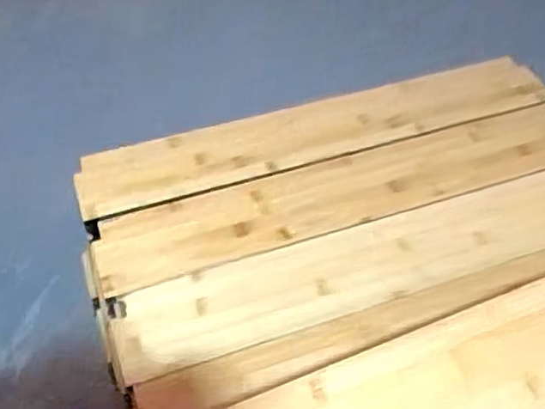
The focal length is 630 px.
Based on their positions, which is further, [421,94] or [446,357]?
[421,94]

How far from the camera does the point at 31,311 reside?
1634mm

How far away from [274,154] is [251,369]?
0.331 m

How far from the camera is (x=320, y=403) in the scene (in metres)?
0.523

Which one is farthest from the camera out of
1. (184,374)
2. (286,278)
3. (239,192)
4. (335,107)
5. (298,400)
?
(335,107)

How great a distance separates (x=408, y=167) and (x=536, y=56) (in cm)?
40.9

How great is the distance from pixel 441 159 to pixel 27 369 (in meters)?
1.135

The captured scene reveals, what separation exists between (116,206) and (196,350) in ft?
0.792

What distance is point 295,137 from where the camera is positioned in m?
0.935

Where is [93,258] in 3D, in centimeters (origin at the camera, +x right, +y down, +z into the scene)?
(-23.0, 6.9, 80.9)

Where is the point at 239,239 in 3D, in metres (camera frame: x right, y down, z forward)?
(-0.042, 0.045, 0.816)

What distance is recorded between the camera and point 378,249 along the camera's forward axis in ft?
2.634

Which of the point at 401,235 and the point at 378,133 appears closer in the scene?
the point at 401,235

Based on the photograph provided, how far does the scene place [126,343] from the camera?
0.702 m

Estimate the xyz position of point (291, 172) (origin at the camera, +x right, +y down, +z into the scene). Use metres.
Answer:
(0.027, -0.045, 0.890)

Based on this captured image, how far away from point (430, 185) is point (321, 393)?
0.435m

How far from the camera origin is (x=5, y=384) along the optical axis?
1491 millimetres

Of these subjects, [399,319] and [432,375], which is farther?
[399,319]

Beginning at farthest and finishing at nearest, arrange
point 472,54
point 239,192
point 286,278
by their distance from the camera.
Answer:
point 472,54 → point 239,192 → point 286,278

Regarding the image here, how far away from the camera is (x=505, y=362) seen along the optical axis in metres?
0.558

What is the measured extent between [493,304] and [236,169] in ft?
1.377

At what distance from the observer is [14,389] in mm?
1488

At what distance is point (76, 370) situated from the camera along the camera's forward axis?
1.529 m
